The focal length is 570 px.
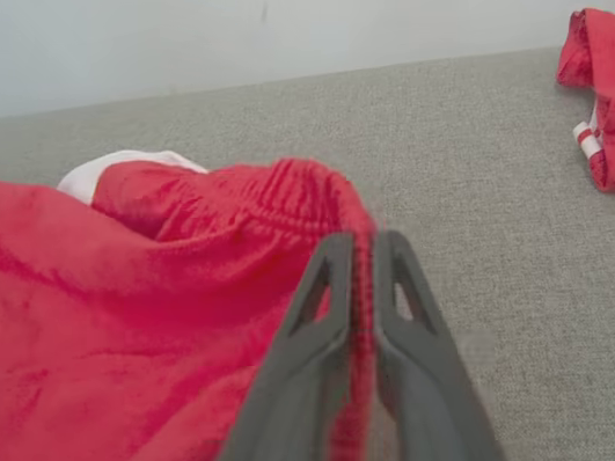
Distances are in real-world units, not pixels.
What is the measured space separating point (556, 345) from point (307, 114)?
22.7cm

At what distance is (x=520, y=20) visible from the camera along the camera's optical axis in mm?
516

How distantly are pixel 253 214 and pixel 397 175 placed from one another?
0.425 ft

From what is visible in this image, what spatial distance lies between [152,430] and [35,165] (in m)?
0.251

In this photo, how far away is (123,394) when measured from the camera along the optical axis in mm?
206

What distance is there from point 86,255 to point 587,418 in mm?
189

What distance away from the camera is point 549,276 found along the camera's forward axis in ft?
0.715

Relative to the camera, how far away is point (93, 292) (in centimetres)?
22.9

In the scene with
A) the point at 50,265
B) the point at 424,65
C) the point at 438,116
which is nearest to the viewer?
the point at 50,265

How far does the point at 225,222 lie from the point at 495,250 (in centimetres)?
11.8

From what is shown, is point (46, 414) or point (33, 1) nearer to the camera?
point (46, 414)

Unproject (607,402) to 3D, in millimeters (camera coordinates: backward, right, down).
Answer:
(-176, 100, 58)

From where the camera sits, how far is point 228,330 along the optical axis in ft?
0.663

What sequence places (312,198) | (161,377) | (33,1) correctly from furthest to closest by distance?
(33,1) > (161,377) > (312,198)

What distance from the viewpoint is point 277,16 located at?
0.556 m

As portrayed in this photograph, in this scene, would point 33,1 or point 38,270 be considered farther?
point 33,1

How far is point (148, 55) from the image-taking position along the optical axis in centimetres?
60.2

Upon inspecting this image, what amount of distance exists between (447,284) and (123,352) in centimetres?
12.8

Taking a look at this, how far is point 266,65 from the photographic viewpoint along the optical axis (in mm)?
588

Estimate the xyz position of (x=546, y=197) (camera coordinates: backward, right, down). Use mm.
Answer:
(-251, 112, -16)

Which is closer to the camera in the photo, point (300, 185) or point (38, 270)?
point (300, 185)

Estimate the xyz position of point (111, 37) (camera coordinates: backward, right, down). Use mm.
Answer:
(-598, -193, -194)

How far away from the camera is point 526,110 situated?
1.025 ft
